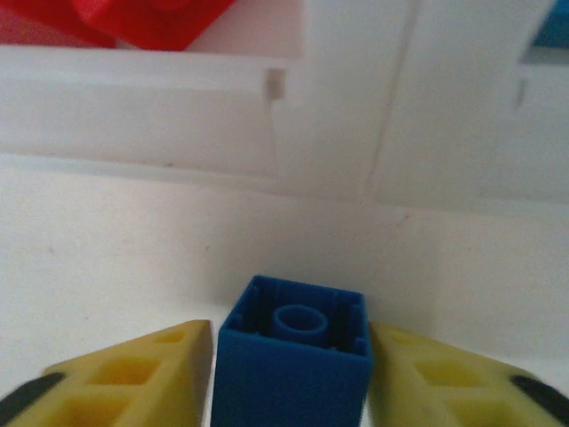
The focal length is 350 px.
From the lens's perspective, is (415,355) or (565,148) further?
(415,355)

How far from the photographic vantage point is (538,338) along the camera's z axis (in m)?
0.092

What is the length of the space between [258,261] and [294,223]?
0.051 ft

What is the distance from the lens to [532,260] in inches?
3.48

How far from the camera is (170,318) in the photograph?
10.9 centimetres

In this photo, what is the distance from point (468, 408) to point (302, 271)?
5.1 centimetres

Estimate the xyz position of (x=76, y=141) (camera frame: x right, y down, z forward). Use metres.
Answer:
(-0.036, -0.013, 0.061)

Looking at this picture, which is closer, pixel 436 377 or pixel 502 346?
pixel 436 377

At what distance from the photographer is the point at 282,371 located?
0.071 meters

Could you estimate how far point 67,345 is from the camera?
4.65 inches

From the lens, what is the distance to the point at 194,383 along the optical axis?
0.260ft

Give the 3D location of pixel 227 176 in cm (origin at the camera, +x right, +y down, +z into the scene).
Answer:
(-1.5, -1.0, 9.7)

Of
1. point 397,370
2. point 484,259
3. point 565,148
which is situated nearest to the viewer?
point 565,148

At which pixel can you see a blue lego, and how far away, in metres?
[293,374], 0.071 metres

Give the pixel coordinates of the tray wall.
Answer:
(178, 107)

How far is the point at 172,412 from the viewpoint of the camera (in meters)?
0.066

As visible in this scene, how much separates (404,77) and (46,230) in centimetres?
11.6

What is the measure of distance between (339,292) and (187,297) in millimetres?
47

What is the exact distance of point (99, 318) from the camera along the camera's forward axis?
4.47 inches
